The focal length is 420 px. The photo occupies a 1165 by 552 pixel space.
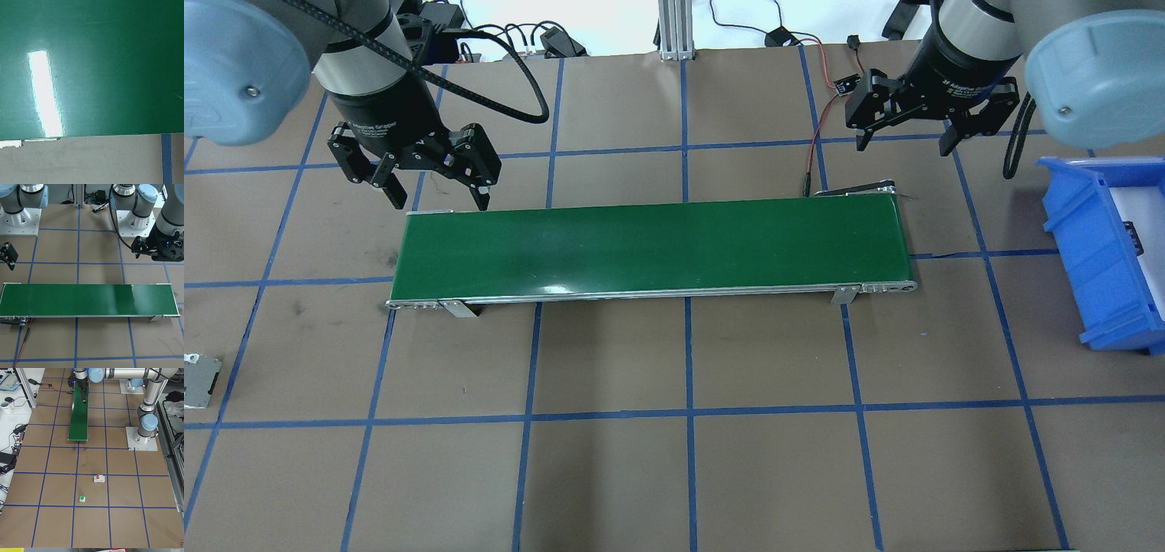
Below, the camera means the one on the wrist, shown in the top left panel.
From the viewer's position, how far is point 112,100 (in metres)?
0.368

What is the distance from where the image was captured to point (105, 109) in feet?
1.214

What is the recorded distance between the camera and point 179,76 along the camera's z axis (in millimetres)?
359

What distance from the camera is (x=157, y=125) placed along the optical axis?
36.6cm

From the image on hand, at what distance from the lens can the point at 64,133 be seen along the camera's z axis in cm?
37.7

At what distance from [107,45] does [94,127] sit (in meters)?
0.072

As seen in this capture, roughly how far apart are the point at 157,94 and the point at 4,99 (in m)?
0.134

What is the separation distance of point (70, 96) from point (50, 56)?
0.038 meters

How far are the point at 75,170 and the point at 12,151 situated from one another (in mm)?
71

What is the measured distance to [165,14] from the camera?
0.352 m

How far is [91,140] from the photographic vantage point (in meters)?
0.450

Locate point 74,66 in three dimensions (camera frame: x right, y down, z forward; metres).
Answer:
(-0.015, -0.022, 0.368)

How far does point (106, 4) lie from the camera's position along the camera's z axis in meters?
0.356

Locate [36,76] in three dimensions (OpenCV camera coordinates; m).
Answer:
(-0.047, -0.013, 0.373)

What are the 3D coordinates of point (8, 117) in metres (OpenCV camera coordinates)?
(-0.074, 0.023, 0.381)

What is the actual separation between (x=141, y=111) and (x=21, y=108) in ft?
0.348

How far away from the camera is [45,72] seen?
0.371m
